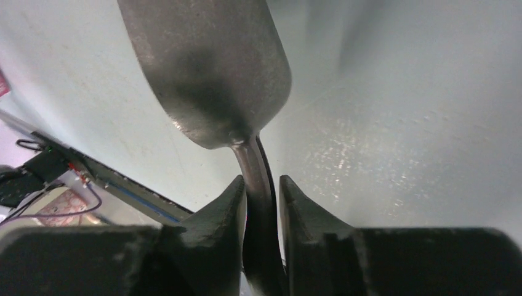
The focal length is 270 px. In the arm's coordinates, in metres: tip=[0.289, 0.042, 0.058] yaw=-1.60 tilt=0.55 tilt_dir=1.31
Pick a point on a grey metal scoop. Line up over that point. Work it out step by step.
Grey metal scoop: pixel (207, 45)
Spot straight below the gripper: (302, 127)
Offset right in the image ~ -0.014 m
Offset up in the image ~ 0.078 m
Image right, in the arm's axes = (cos(yaw), sin(yaw)) = (cos(-1.60), sin(-1.60)) = (-0.029, -1.000)
Image up, in the arm's axes = (-sin(yaw), cos(yaw)) = (1.000, -0.029)
Move = offset right * image right + offset up * image up = -0.014 * (-0.029, -1.000) + 0.078 * (1.000, -0.029) = (0.078, 0.012) m
Goal = tip + move = (0.289, 0.042) + (0.078, 0.012) = (0.367, 0.054) m
Distance to move = sqrt(0.078**2 + 0.012**2) = 0.079 m
Lined up to begin with (within 0.02 m)? 0.079 >= 0.02, so no
